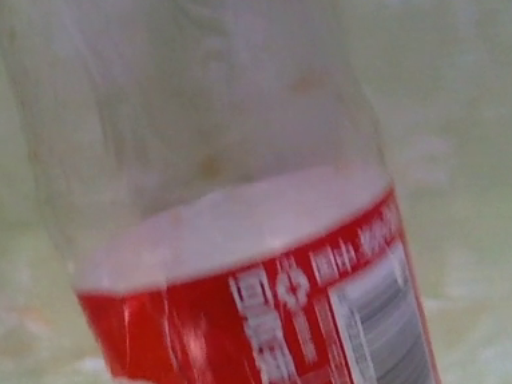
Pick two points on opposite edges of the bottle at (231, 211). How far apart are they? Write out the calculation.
Actual size ~ 8.4 cm
Endpoints: (68, 264), (382, 164)
Size in pixels = sqrt((382 - 68)**2 + (264 - 164)**2) = 330 px
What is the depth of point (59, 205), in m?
0.130
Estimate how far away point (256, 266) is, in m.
0.072
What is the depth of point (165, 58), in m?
0.123
